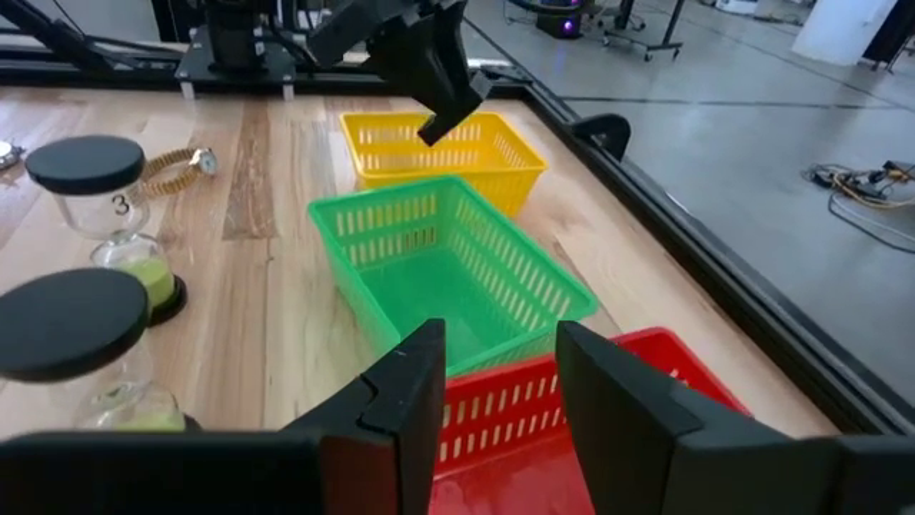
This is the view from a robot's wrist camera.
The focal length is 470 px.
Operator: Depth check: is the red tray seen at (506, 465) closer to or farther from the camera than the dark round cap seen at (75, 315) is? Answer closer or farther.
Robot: Farther
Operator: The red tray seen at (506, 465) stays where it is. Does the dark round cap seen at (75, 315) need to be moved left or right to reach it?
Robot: Right
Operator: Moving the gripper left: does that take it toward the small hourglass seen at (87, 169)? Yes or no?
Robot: Yes
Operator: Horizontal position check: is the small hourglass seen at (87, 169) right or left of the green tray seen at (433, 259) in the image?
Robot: Left
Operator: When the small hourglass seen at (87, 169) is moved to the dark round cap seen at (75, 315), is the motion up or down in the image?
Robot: Down
